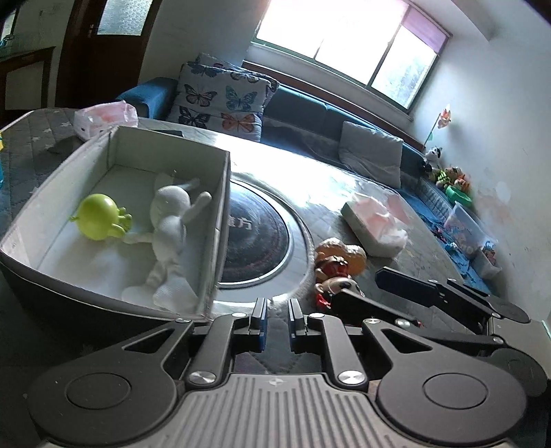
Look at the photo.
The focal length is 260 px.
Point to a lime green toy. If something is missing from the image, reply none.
(98, 221)

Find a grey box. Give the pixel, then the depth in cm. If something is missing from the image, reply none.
(220, 221), 24 centimeters

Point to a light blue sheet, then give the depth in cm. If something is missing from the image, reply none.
none

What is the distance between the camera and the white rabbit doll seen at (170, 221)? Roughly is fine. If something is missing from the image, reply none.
24 centimeters

